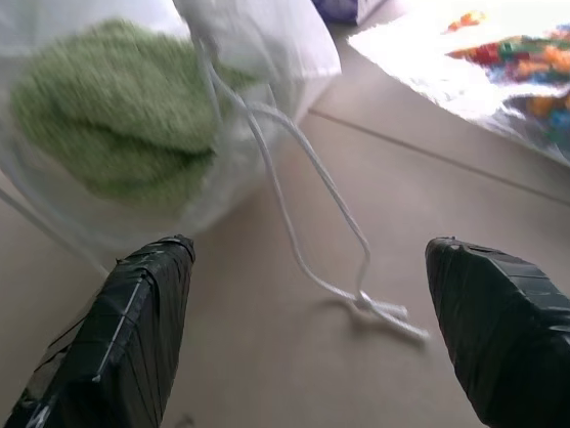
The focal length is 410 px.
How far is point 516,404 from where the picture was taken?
0.067m

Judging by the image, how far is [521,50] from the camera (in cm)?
26.1

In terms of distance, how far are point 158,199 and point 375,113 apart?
18.9 cm

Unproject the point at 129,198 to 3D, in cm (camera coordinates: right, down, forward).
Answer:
(-6.6, -0.7, 16.7)

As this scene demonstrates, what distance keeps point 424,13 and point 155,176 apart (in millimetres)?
256

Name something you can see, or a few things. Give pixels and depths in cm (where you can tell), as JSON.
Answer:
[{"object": "towel", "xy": [118, 123], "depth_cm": 14.8}, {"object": "white cord", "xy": [355, 298]}]

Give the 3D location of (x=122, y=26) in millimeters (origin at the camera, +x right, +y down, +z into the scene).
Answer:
(-68, -79, 164)

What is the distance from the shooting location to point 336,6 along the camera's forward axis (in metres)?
0.381

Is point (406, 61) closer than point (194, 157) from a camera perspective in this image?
No

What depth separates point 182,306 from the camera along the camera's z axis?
0.092 m

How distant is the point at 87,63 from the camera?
0.147 m

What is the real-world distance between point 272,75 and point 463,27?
20.0cm

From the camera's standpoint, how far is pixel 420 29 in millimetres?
300

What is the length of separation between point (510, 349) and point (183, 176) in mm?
132

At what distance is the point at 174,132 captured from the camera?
0.152m

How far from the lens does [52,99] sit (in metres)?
0.145

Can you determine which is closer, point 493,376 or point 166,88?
point 493,376

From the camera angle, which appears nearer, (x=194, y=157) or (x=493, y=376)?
(x=493, y=376)
